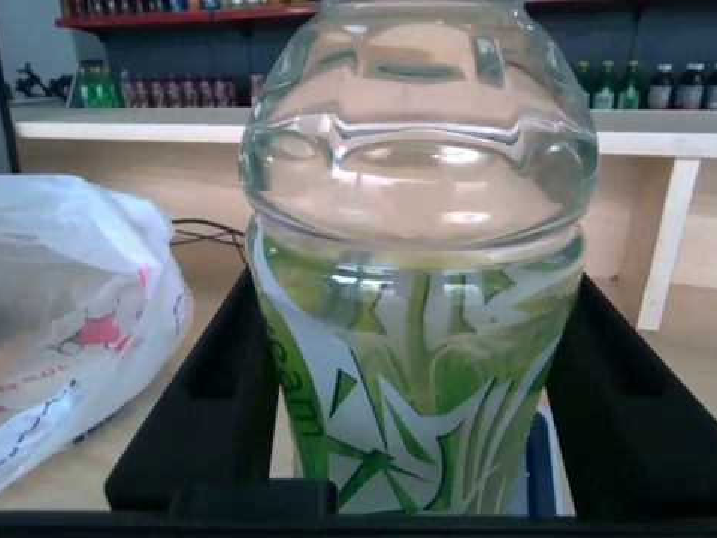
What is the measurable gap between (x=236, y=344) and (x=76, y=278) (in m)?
0.468

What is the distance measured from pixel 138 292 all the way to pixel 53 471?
0.186m

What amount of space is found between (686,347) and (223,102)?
185.6 centimetres

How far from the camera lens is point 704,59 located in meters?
1.552

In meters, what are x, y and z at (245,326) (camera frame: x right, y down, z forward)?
(-0.023, 0.011, 0.099)

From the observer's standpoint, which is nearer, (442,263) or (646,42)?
(442,263)

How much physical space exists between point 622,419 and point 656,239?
384 mm

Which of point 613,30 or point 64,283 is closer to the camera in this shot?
point 64,283

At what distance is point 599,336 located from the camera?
0.097m

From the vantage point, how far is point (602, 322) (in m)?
0.099

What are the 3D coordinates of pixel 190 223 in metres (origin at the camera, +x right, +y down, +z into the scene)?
(-0.225, -0.061, 0.665)

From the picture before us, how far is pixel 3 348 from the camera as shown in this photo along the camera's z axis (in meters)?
0.439

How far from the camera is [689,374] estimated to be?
37.2 centimetres

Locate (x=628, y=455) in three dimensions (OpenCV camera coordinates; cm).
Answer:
(4.0, 2.8, 7.2)

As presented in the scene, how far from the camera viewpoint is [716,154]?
36.2 cm

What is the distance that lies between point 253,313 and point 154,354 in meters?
0.307

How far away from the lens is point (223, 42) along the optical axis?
1983 mm

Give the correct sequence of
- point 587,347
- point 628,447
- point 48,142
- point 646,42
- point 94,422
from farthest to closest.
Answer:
1. point 646,42
2. point 48,142
3. point 94,422
4. point 587,347
5. point 628,447

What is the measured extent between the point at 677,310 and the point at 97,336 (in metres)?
0.537

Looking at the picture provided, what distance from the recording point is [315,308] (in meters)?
0.082

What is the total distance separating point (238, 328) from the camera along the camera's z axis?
0.326 feet

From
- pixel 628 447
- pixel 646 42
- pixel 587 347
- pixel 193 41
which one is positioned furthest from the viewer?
pixel 193 41

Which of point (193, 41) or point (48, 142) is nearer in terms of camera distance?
point (48, 142)
